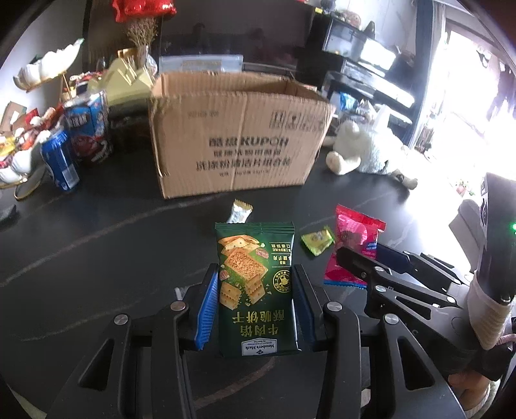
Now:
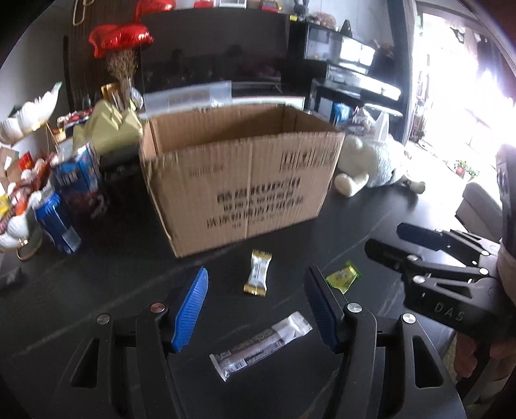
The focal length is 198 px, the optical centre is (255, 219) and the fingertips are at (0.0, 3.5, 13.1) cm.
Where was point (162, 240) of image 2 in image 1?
[153, 184]
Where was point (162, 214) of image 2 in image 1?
[158, 149]
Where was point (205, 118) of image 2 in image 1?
[212, 80]
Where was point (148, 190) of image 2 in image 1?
[150, 125]
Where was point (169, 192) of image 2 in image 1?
[168, 128]
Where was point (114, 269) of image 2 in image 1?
[104, 206]
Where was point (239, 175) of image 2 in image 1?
[231, 124]
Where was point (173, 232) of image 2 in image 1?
[165, 169]
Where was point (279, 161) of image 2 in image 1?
[270, 118]
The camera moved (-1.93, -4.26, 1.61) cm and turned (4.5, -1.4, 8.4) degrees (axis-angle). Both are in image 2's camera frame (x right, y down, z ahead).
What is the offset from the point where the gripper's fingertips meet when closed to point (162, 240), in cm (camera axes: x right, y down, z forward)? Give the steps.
Same point in image 1: (153, 184)
Lens distortion: too large to triangulate
Depth ≈ 27.3 cm
Right of the camera ≈ -13.9 cm
Down from the camera ≈ 3.2 cm
From the fingertips = (right, down, depth) − fingertips = (-13.9, 3.2, 27.3) − (0.0, 3.5, 13.1) = (-13.9, -0.3, 14.2) cm
Would the fingertips close on that exact spot? no
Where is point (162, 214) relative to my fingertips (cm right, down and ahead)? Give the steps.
Same point in image 1: (158, 149)
Lens distortion: too large to triangulate
Depth ≈ 19.1 cm
Right of the camera ≈ -9.7 cm
Down from the camera ≈ -0.5 cm
From the fingertips = (right, down, depth) − fingertips = (-9.7, -0.5, 19.1) − (0.0, 3.5, 13.1) = (-9.7, -4.0, 6.0) cm
Would the fingertips close on that exact spot? no
